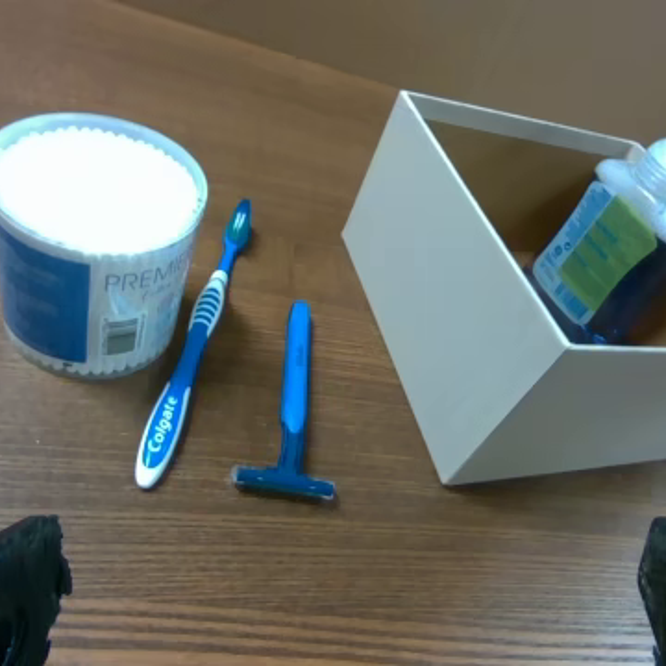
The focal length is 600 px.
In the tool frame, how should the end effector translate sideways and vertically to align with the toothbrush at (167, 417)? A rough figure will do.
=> 8 centimetres to the left / 7 centimetres down
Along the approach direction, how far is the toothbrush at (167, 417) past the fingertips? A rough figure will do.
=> 14 centimetres
